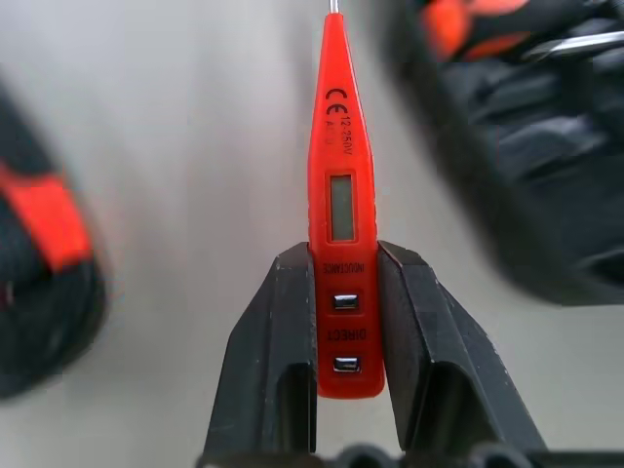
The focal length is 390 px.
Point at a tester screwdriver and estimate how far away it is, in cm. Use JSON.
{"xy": [336, 210], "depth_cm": 8.9}
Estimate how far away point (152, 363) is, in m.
0.10
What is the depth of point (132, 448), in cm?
8.8
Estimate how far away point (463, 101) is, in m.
0.12
